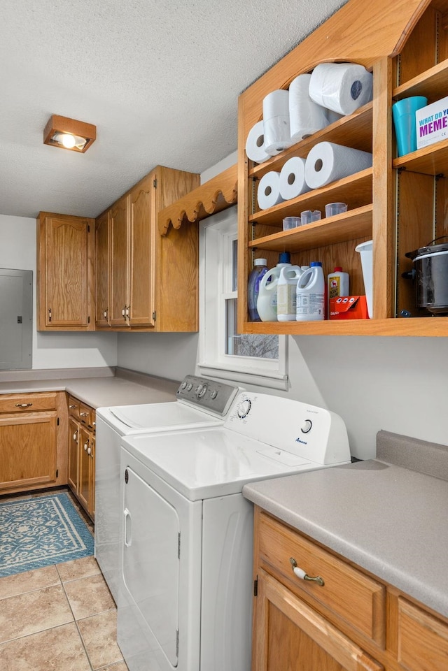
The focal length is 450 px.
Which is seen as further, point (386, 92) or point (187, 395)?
point (187, 395)

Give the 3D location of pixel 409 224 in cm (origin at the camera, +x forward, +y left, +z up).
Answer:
(119, -49, 30)

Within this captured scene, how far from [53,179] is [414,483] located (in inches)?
106

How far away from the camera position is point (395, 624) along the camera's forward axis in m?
0.86

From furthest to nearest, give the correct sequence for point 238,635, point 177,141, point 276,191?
point 177,141, point 276,191, point 238,635

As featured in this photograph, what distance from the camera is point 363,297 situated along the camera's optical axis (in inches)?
53.5

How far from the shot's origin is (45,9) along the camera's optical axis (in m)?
1.34

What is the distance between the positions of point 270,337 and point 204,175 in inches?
44.1

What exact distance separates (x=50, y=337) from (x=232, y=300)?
2167 millimetres

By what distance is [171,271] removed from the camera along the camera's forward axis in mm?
2670

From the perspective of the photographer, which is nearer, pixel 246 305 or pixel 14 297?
pixel 246 305

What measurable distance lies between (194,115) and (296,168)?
0.78m

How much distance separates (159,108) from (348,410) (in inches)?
58.9

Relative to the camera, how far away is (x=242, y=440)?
1812 mm

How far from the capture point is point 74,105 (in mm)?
1917

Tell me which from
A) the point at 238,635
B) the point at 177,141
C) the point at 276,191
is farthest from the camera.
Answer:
the point at 177,141

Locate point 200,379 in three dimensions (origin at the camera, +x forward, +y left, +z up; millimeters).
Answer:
(2471, 129, -245)

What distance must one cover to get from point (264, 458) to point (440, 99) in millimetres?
1179

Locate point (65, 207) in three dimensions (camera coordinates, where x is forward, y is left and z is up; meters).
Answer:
(3.54, 1.25, 1.01)

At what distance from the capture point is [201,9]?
135 cm

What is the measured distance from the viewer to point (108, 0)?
1.31m

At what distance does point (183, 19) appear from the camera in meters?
1.39
